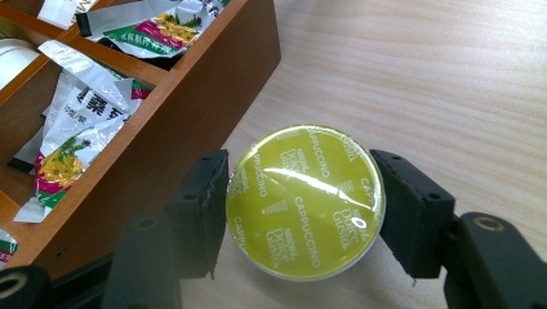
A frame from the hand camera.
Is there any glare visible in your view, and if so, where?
Yes, on the shiny green lid
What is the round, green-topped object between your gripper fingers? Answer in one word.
Capsule
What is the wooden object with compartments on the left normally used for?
It is used to store and organize small items.
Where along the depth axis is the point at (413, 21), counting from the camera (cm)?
The depth is 16.6 cm.
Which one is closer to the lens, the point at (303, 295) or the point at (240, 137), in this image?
The point at (303, 295).
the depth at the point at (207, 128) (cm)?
It's about 12.8 cm away.
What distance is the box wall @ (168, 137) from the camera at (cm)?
Looks like 10.8 cm.
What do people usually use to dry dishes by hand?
A dish towel
